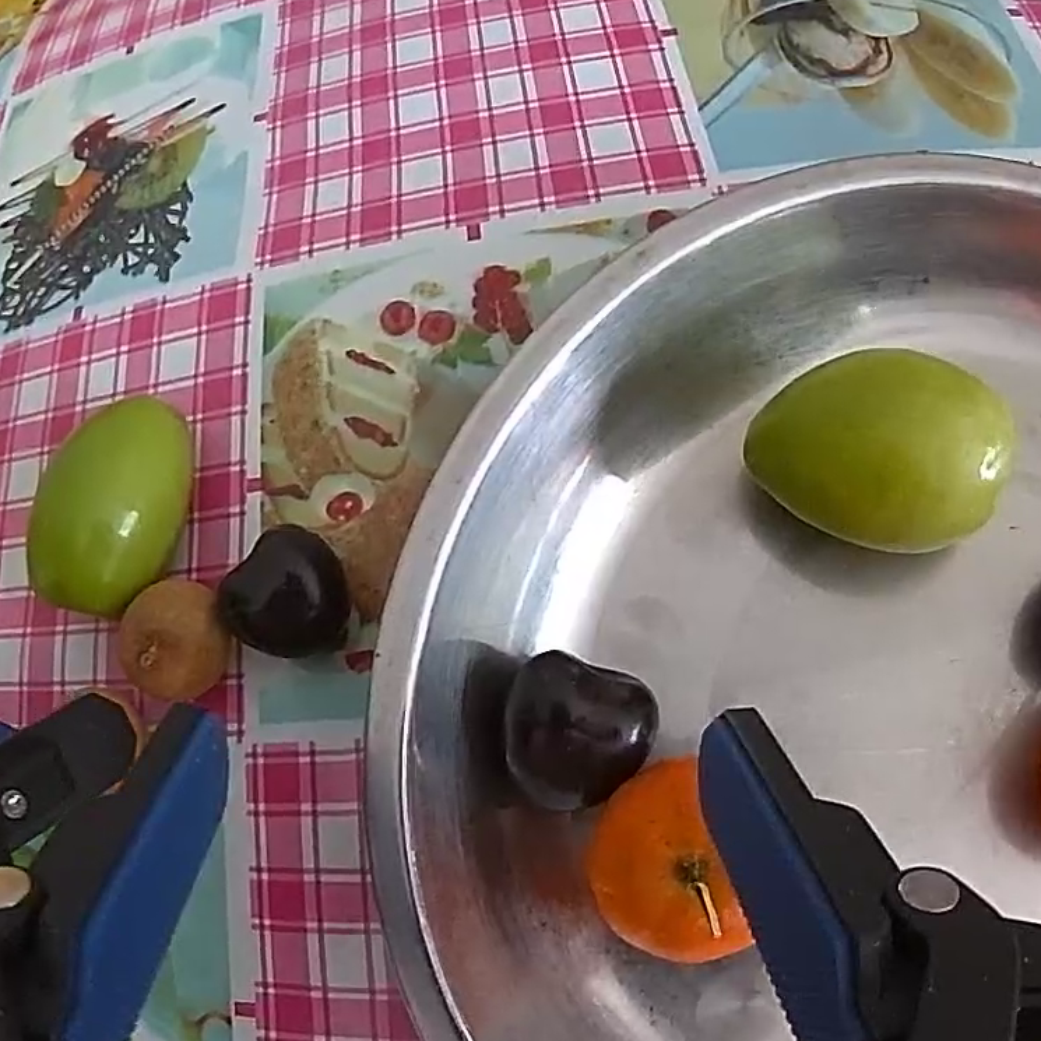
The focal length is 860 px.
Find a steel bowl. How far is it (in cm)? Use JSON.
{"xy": [597, 521], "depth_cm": 17.6}
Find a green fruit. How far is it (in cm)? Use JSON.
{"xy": [885, 446], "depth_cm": 14.2}
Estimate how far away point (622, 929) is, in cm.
13.3
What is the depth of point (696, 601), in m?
0.17
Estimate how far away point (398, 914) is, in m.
0.13
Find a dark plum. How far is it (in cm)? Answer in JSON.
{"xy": [574, 724], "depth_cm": 14.8}
